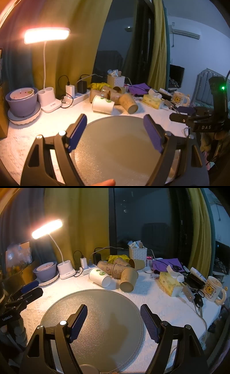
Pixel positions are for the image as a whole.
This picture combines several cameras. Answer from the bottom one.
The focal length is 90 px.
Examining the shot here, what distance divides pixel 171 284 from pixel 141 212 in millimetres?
693

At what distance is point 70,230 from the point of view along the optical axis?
0.390 m

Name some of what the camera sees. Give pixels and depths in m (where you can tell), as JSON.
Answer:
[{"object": "lit desk lamp", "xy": [63, 268], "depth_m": 0.455}, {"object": "power strip", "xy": [87, 269]}, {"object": "plate", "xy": [49, 282], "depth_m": 0.387}, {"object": "yellow tissue box", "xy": [169, 283], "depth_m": 0.280}, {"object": "brown cup", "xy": [128, 279], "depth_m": 0.301}, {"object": "bear mug", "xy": [213, 289]}]

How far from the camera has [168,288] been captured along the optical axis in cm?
28.1

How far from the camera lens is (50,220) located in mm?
294

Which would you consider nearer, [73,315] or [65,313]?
[73,315]

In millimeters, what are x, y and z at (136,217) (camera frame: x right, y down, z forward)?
(192, -552, 586)

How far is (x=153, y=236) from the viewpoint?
742 mm

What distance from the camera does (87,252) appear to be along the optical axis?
19.64 inches

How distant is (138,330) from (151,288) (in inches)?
7.60

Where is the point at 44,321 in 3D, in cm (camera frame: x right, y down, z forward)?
(-22.5, 12.8, 19.9)

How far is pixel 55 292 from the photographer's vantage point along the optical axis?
337 mm

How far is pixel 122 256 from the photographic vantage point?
52.2 cm

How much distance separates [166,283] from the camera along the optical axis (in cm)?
29.3

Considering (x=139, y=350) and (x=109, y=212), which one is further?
(x=109, y=212)

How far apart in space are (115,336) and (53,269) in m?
0.451

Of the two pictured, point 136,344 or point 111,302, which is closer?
point 136,344

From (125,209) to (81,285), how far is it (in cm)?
64.5
